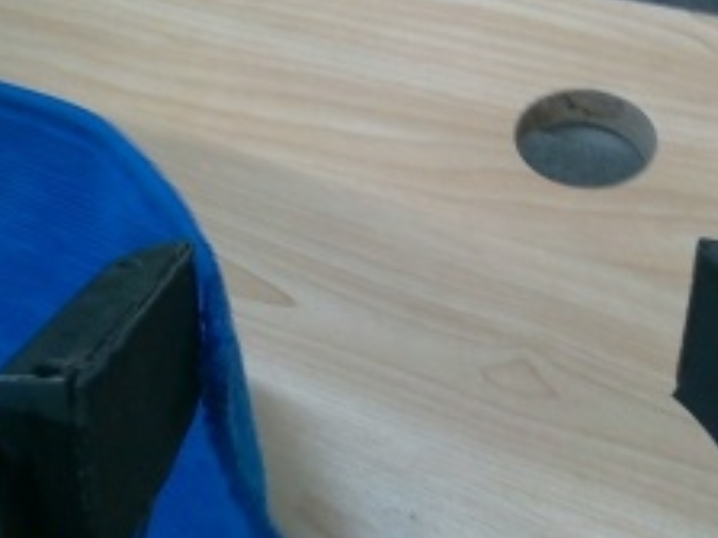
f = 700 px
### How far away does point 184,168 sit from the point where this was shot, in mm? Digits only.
265

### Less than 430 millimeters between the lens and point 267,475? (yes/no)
yes

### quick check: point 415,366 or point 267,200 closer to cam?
point 415,366

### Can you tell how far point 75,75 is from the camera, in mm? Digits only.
306

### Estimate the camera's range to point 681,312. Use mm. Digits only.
204

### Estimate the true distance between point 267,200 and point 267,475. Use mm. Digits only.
99

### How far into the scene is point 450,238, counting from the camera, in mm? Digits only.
231

